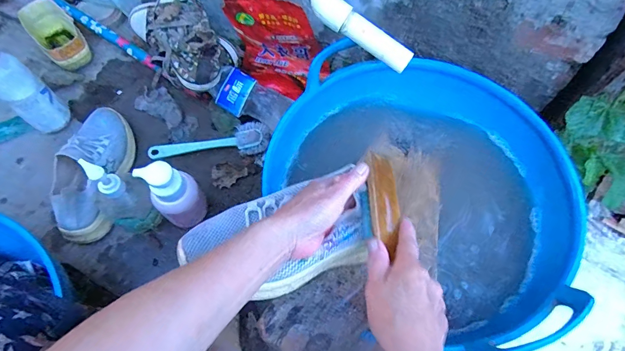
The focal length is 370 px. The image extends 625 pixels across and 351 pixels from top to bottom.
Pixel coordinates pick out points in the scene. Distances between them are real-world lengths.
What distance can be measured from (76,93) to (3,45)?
0.27 metres

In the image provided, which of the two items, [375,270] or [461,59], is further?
[461,59]

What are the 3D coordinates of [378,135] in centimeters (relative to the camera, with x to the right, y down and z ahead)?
(10.5, -6.4, 58.1)

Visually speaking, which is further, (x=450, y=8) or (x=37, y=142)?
(x=37, y=142)

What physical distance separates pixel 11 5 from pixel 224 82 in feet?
1.79

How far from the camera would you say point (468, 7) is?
49.6 centimetres

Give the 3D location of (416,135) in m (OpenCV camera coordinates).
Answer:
(0.167, -0.064, 0.587)

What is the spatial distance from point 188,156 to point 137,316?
443 mm

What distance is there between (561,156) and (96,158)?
0.69 m

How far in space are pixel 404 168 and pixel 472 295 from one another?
0.631 feet

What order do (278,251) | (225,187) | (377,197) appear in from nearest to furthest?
(278,251) → (377,197) → (225,187)

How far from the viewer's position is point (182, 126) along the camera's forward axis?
0.69m

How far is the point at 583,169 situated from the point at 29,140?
3.094ft

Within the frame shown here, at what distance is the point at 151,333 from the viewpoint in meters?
0.25

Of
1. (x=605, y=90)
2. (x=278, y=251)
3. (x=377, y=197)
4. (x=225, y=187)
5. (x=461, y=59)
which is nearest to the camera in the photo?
(x=278, y=251)

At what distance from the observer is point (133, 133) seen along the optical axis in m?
0.68

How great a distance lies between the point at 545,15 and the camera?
0.47 metres

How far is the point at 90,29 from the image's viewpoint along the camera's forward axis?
0.74 m

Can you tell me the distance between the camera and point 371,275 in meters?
0.33

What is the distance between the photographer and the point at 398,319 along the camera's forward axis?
0.960 ft

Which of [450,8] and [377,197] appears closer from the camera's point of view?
[377,197]

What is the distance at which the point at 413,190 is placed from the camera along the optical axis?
51.7cm

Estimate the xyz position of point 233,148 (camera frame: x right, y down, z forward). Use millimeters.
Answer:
(-143, -49, 659)
